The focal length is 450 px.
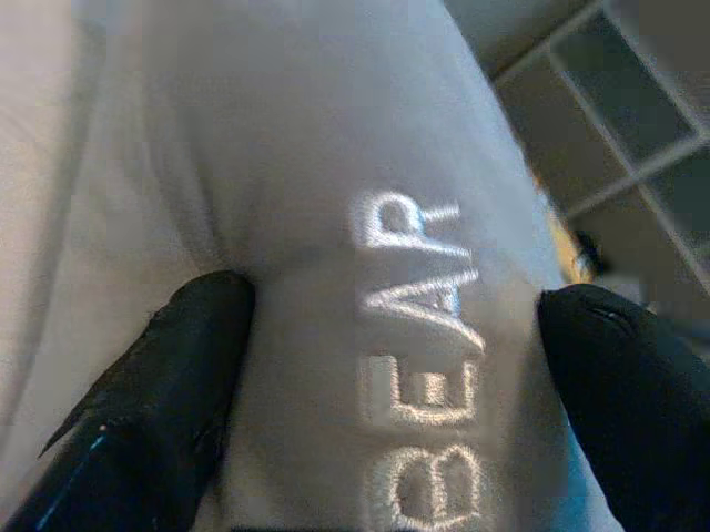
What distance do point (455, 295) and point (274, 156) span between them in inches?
1.93

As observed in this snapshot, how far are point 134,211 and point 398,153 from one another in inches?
2.85

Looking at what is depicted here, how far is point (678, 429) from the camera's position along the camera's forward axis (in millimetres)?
65

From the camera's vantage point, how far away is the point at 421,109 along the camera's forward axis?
0.109 meters

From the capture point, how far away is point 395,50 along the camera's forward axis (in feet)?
0.374

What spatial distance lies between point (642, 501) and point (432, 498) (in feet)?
0.114

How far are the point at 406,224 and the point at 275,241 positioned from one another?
0.027 meters

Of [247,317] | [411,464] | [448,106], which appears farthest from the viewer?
[448,106]

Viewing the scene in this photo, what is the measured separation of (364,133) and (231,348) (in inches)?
2.10

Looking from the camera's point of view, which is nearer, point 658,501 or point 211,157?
point 658,501

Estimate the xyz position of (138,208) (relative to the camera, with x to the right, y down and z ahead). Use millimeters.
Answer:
(-58, -16, 121)

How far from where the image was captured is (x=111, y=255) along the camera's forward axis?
11.6 cm

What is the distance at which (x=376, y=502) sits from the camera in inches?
2.70

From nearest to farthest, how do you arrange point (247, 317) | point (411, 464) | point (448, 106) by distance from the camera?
point (411, 464) < point (247, 317) < point (448, 106)

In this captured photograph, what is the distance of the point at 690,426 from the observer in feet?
0.216

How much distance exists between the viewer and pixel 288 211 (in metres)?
0.094

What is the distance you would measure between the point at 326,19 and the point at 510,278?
0.077 m

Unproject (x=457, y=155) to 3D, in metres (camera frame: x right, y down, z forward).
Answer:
(0.024, -0.027, 0.109)

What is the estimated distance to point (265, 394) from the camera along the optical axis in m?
0.081

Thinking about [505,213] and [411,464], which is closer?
[411,464]

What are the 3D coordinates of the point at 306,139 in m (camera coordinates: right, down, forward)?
(-0.011, -0.028, 0.099)

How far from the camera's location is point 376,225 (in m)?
0.088

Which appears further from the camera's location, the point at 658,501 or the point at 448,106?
the point at 448,106
